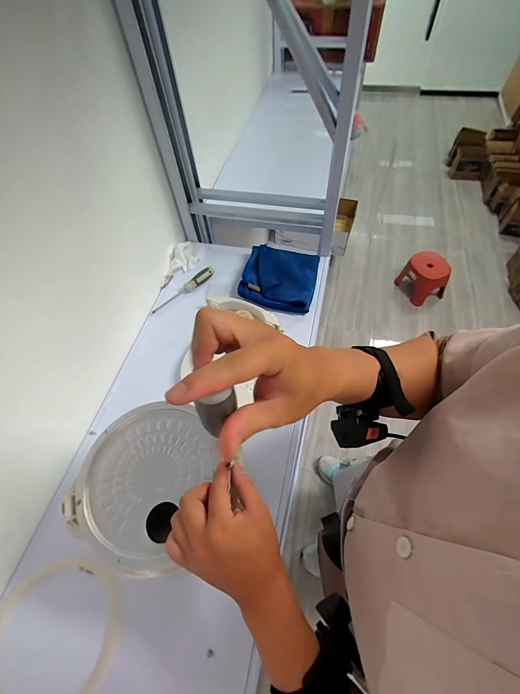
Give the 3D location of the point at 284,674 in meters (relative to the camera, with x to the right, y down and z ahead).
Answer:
(0.022, 0.293, 0.286)

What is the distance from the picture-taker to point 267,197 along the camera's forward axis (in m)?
0.843

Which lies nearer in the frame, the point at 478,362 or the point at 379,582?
the point at 379,582

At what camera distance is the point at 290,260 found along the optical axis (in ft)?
2.631

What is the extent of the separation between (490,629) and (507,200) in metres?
2.787

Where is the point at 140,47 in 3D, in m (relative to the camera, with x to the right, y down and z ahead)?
(-0.218, -0.543, 0.578)

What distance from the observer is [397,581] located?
0.261 m

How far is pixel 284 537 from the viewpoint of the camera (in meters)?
1.319

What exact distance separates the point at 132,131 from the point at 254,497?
2.339 ft

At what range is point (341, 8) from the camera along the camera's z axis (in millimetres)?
1558

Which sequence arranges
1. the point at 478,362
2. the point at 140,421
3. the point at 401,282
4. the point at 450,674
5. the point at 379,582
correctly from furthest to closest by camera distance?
the point at 401,282, the point at 140,421, the point at 478,362, the point at 379,582, the point at 450,674

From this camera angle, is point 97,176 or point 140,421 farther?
point 97,176

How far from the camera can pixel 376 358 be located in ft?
1.096

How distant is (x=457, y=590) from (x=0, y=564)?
669mm

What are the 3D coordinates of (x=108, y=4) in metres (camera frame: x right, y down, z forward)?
(-0.248, -0.561, 0.521)

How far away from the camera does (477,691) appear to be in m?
0.175

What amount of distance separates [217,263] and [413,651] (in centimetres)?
81.0

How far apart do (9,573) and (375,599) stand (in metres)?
0.588

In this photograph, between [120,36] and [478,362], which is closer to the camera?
[478,362]

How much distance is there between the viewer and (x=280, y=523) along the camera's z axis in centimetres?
134.9

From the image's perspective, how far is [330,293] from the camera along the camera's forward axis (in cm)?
209.3

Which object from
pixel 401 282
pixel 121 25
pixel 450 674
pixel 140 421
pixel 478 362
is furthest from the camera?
pixel 401 282

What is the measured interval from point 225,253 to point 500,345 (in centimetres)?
71.4
